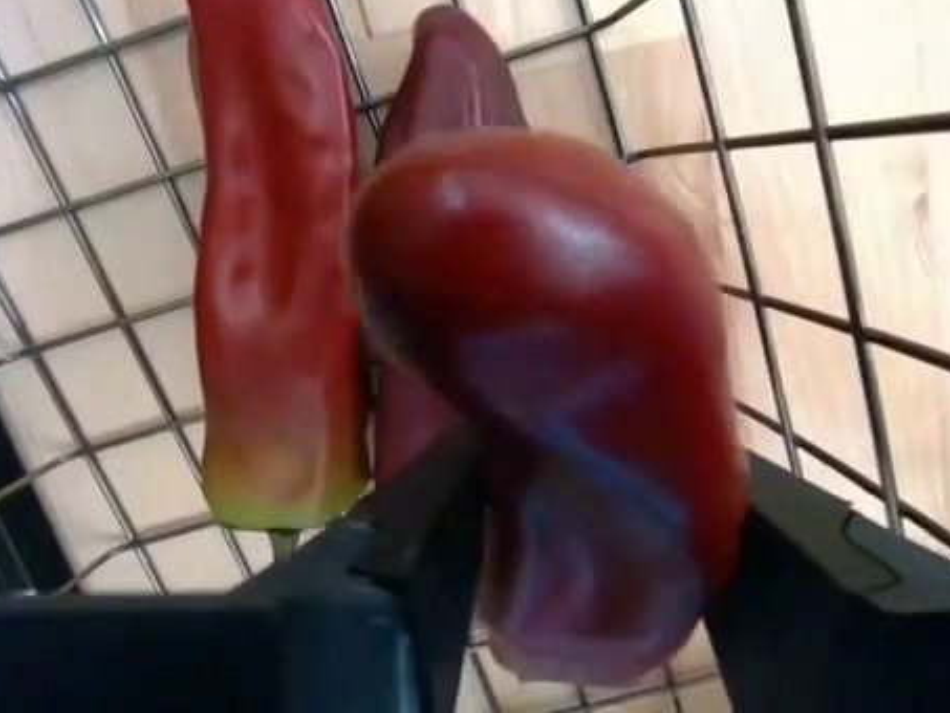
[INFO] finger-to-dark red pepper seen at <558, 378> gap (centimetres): 4.3
